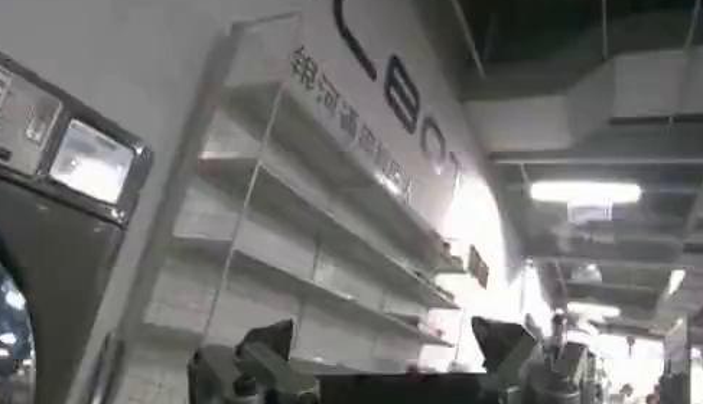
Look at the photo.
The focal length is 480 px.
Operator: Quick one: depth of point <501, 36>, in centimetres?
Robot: 529.4
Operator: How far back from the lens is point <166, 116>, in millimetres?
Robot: 1895
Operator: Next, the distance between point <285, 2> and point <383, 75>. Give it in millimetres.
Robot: 1162
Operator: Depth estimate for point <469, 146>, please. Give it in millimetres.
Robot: 5579
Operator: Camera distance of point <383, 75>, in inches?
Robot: 139.0
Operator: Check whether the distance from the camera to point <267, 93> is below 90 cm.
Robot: no
